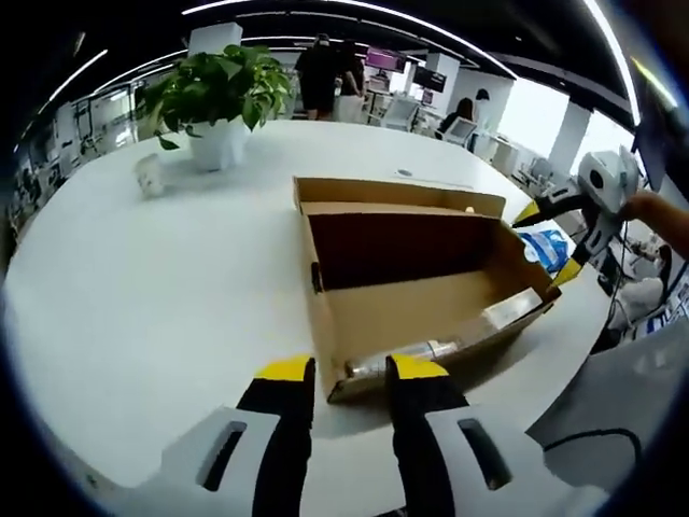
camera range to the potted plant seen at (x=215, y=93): 0.284 meters
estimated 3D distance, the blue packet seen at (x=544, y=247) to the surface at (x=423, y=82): 3.878 meters
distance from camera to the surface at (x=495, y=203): 0.310 meters
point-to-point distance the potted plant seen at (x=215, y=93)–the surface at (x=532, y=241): 0.720 meters
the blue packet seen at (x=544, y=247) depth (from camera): 0.382 meters
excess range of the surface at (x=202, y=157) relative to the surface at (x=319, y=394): 0.229 meters
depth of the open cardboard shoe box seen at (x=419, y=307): 0.264 meters
